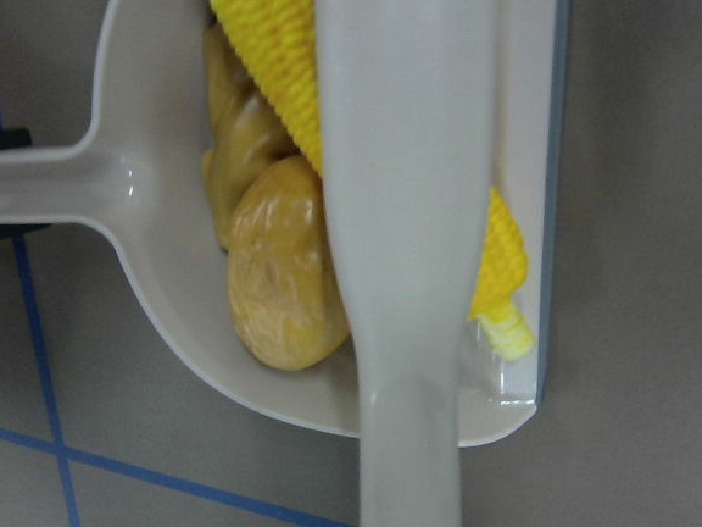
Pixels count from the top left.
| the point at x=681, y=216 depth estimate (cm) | 21.0 |
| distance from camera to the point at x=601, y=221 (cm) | 22.1 |
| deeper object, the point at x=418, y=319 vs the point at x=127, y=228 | point at x=127, y=228 |
